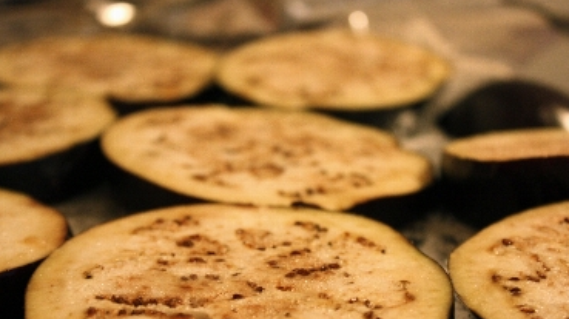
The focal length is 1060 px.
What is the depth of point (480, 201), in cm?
26.4
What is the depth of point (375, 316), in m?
0.208
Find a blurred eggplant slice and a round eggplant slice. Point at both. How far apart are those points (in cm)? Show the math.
Blurred eggplant slice: pixel (520, 110), depth ≈ 31.8 cm
Round eggplant slice: pixel (262, 157), depth ≈ 28.0 cm
Difference across the image ≈ 7.9 cm
Depth difference = 31.8 - 28.0 = 3.8 cm
Straight-line distance = √(difference across the image² + depth difference²) = √(7.9² + 3.8²) = 8.8 cm
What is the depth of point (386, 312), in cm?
20.9
